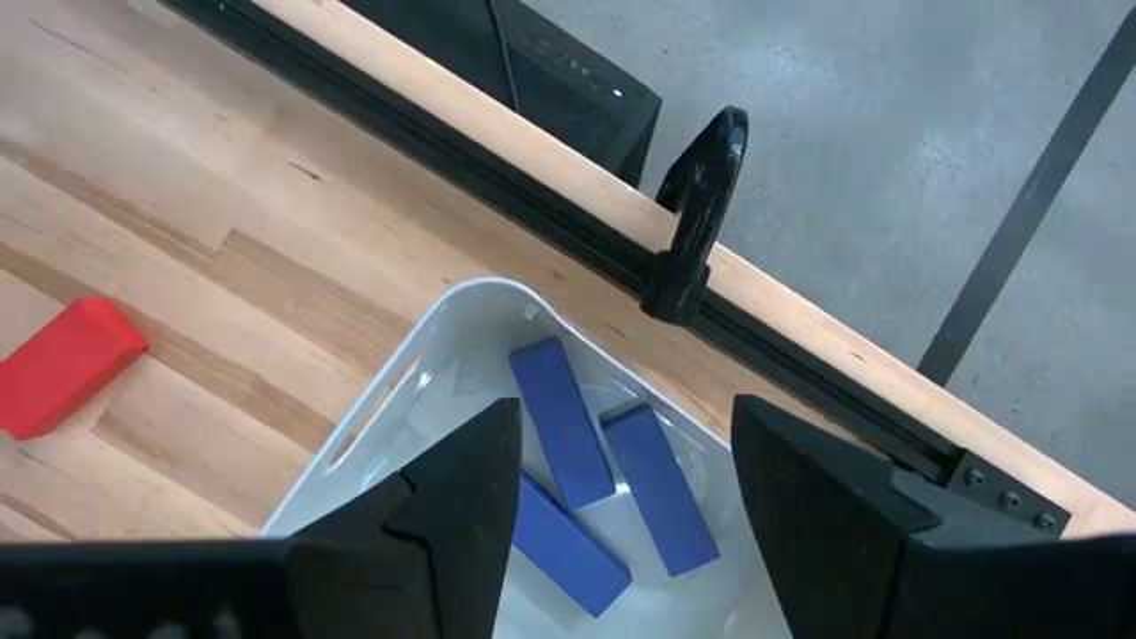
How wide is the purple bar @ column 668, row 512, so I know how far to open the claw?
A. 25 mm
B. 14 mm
A. 25 mm
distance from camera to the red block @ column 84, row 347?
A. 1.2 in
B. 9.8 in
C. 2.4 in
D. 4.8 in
B. 9.8 in
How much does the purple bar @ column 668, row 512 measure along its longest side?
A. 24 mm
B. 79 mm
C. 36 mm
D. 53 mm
B. 79 mm
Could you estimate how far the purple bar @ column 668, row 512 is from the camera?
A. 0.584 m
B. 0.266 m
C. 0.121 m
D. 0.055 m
B. 0.266 m
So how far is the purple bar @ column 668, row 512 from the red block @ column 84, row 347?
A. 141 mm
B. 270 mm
B. 270 mm
